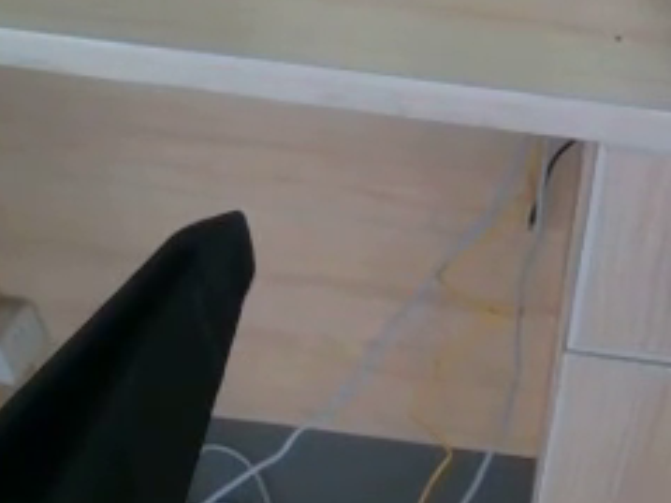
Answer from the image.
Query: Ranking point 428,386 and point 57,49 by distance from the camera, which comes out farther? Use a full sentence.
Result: Depth comparison of point 428,386 and point 57,49: the farther is point 428,386.
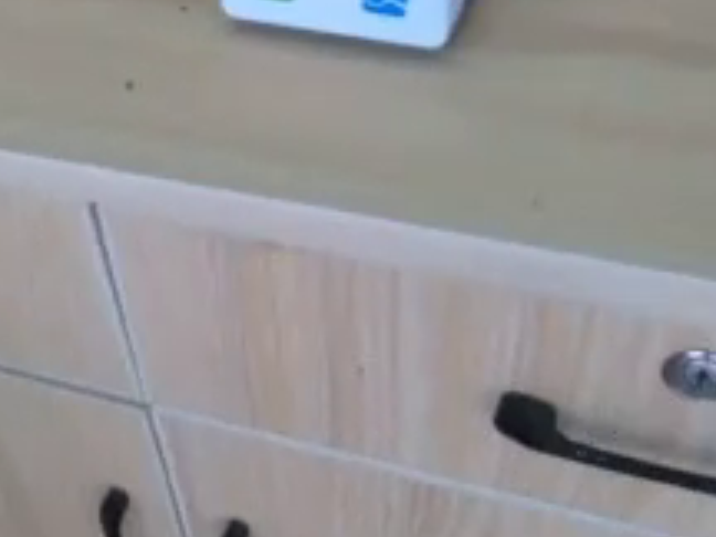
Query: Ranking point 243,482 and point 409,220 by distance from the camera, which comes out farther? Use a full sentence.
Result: Depth comparison of point 243,482 and point 409,220: the farther is point 243,482.
